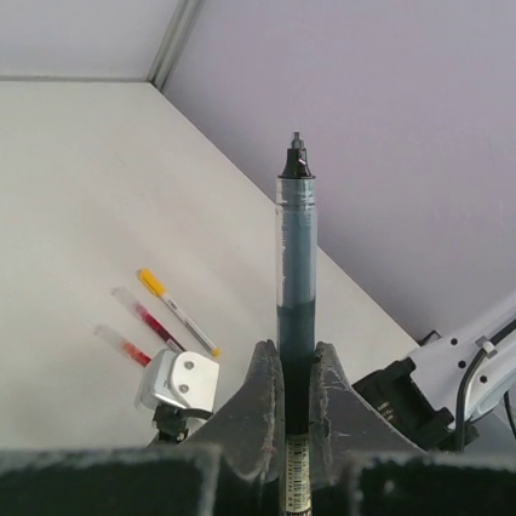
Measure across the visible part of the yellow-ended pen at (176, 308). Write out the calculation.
True size ≈ 14.3 cm
Edges: (140, 270), (219, 353)
Apparent size = √((219 - 140)² + (353 - 270)²) = 115 px
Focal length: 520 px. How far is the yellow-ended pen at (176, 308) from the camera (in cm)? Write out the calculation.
Depth = focal length × true size / apparent size = 520 × 14.3 / 115 = 64.7 cm
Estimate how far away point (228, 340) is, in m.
0.647
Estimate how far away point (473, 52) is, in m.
0.756
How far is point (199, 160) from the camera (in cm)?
89.6
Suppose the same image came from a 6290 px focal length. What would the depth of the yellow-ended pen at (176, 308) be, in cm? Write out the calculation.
Depth = focal length × true size / apparent size = 6290 × 14.3 / 115 = 782.1 cm
